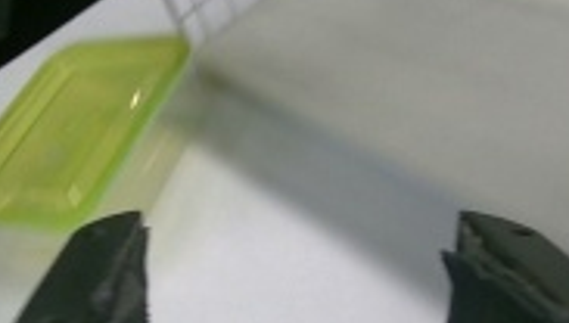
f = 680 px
Operator: From this vantage point, how far off is pixel [253, 277]? [m]
Robot: about 0.317m
Operator: Judging from the image, how far is pixel [138, 197] from pixel [343, 253]? [m]
Robot: about 0.133m
Operator: Give me the direct distance from pixel [399, 305] to pixel [377, 246]. [m]
Robot: about 0.034m
Operator: Depth estimate for pixel [343, 253], please. [m]
Robot: about 0.312m
Operator: Tell me the distance from the viewpoint to pixel [178, 299]. [m]
Robot: about 0.320m
Operator: Which is the more distant of pixel [377, 246] and pixel [138, 197]?
Robot: pixel [138, 197]
Operator: how far away is pixel [253, 277] from pixel [178, 299]
[m]
Robot: about 0.038m
Operator: From this vantage point, how far off is pixel [399, 305]? [m]
Robot: about 0.284m
